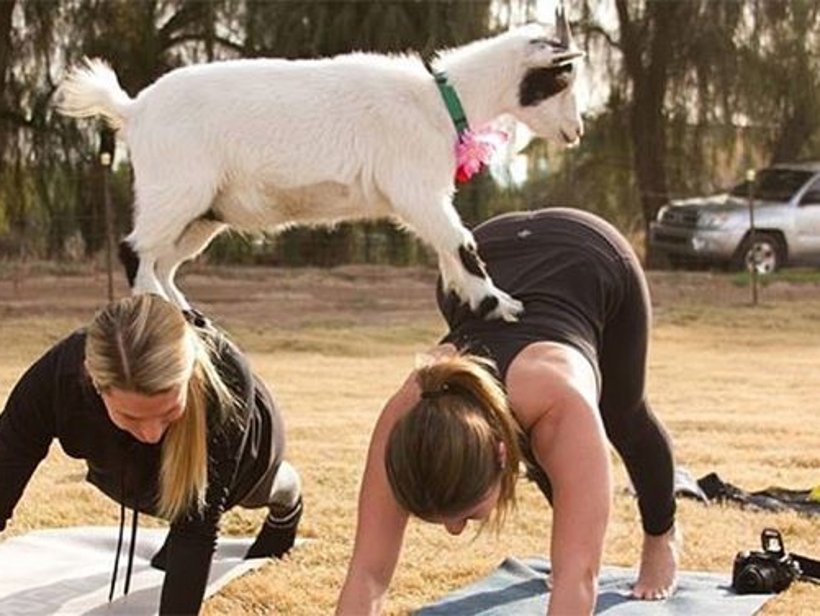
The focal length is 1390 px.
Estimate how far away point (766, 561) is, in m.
3.410
